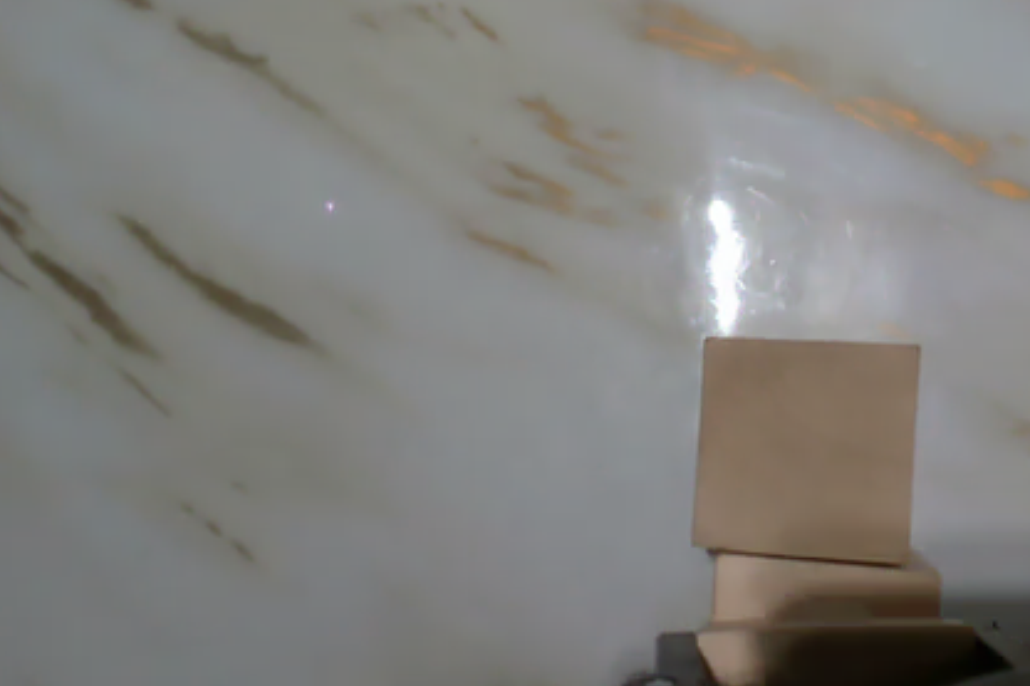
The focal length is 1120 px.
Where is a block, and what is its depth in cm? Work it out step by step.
Position in the image: (810, 402)
Edge pixels: (800, 557), (811, 341)
Apparent span = sqrt((811 - 800)^2 + (557 - 341)^2) = 216 px
Physical span: about 4.8 cm
Distance from the camera = focal length * physical span / apparent span = 1120 * 4.8 / 216 = 24.9 cm
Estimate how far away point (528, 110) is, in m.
0.311
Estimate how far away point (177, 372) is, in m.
0.322
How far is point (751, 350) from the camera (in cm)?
25.1
